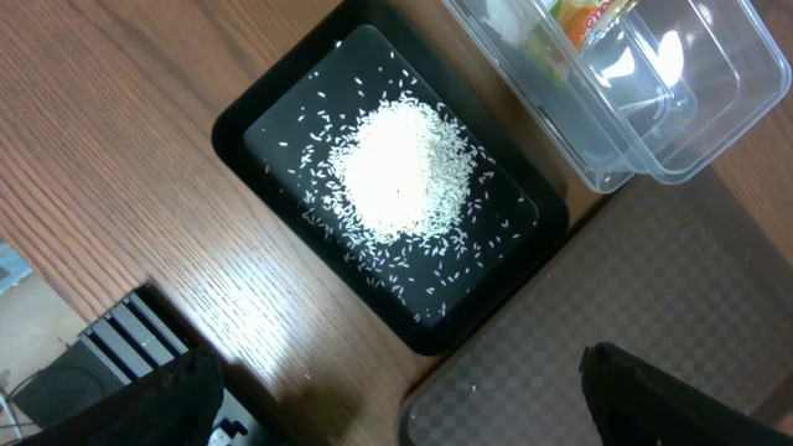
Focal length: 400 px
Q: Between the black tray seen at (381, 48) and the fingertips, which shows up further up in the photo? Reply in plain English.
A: In the photo, the black tray seen at (381, 48) appears further up.
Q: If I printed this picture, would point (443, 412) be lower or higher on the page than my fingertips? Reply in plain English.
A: In the picture, point (443, 412) appears lower than the fingertips.
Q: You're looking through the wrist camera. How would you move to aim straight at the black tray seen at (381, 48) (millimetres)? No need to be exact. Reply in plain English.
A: Roughly 18 mm to the left and 54 mm up.
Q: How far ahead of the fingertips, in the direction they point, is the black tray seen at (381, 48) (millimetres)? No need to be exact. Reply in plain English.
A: Something like 327 mm.
